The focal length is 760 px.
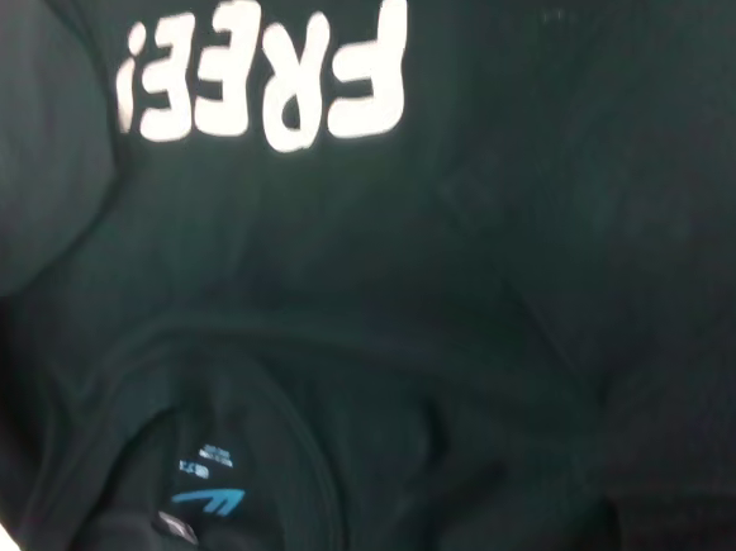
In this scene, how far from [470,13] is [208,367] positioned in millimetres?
171

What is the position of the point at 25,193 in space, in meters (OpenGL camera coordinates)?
(-0.182, 0.044, -0.413)

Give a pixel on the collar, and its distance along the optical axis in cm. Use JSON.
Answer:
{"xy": [210, 498], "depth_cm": 30.8}

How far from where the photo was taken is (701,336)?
197 mm

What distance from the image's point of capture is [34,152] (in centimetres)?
40.7

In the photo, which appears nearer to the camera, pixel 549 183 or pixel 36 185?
pixel 549 183

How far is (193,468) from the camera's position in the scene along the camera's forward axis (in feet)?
1.041

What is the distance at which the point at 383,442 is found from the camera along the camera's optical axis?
258mm

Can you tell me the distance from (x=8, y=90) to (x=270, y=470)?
0.874 feet

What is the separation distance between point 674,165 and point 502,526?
114 millimetres

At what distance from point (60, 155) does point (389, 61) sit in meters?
0.208

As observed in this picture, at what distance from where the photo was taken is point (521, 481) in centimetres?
22.6

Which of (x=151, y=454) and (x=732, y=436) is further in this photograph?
(x=151, y=454)

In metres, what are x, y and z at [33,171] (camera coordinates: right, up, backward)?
(-0.176, 0.055, -0.408)

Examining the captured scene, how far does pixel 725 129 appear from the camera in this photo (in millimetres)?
196

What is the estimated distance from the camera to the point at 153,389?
33.8 centimetres

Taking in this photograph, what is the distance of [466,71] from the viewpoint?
9.65 inches

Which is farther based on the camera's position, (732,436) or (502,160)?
(502,160)
